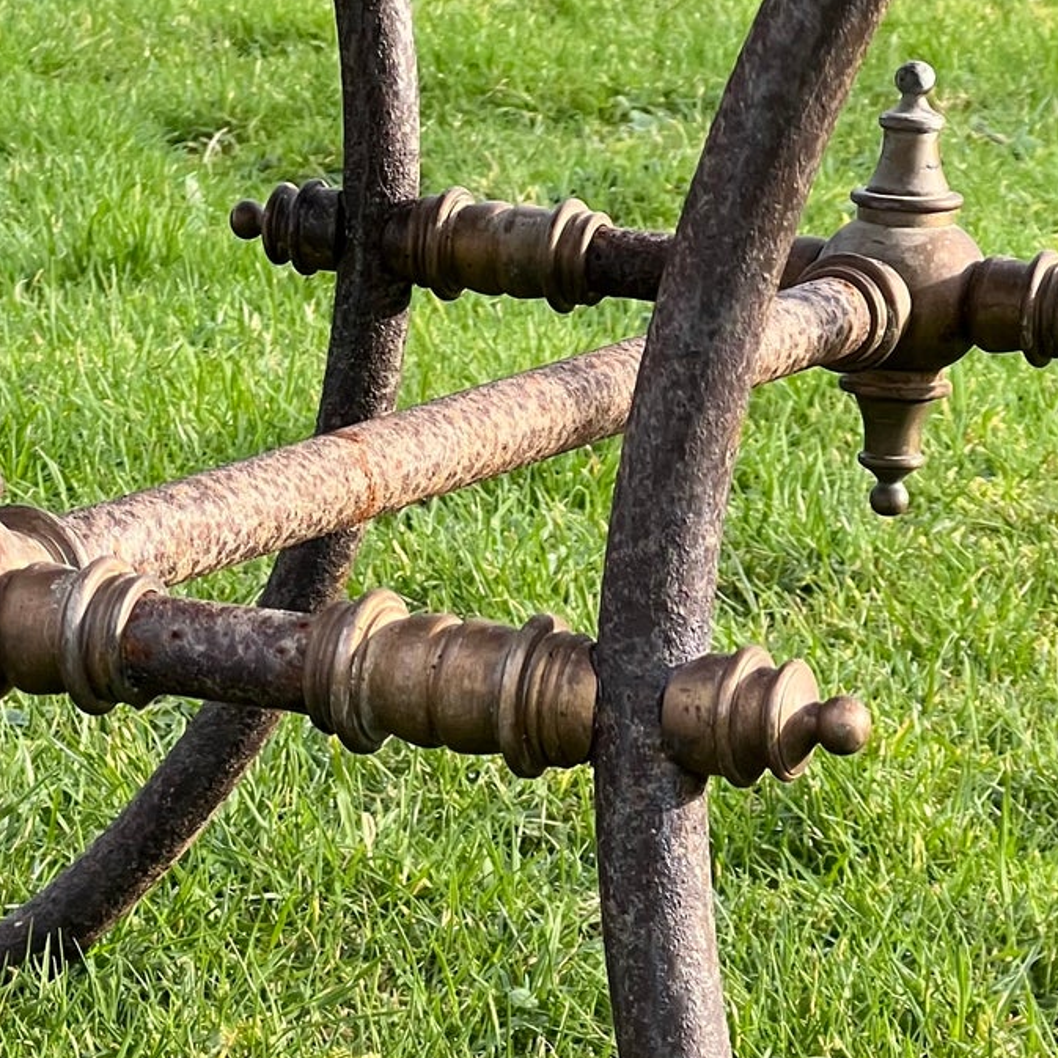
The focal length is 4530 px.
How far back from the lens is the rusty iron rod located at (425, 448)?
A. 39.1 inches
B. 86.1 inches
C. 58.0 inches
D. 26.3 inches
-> C. 58.0 inches
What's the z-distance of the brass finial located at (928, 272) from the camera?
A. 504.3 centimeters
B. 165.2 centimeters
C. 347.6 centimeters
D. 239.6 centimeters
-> B. 165.2 centimeters
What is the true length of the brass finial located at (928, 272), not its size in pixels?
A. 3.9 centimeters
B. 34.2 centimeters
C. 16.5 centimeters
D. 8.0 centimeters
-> C. 16.5 centimeters
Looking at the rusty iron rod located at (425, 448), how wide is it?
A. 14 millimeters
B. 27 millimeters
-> B. 27 millimeters
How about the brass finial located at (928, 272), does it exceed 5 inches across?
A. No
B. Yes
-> A. No
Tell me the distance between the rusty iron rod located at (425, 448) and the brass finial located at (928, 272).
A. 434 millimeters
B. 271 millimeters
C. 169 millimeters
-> B. 271 millimeters
